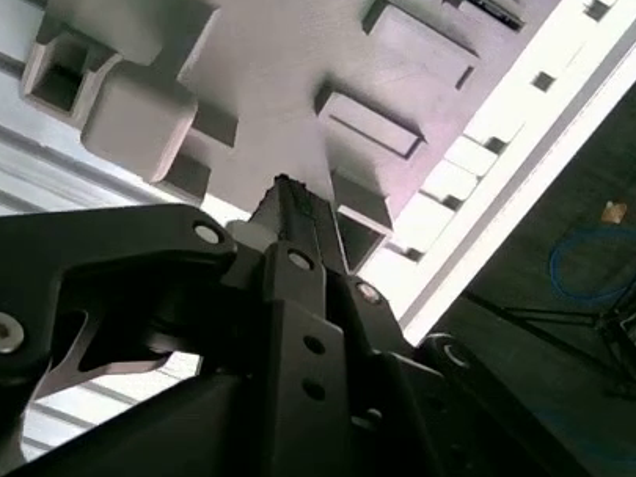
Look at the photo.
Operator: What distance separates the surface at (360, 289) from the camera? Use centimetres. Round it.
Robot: 13 centimetres.
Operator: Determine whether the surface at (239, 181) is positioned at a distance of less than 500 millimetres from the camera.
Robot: Yes.
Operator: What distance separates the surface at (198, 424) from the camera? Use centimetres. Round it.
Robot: 8 centimetres.
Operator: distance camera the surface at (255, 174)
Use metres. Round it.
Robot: 0.35 metres.
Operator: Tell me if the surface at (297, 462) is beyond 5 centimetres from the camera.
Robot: Yes.
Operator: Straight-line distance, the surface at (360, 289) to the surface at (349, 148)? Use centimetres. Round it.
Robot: 22 centimetres.
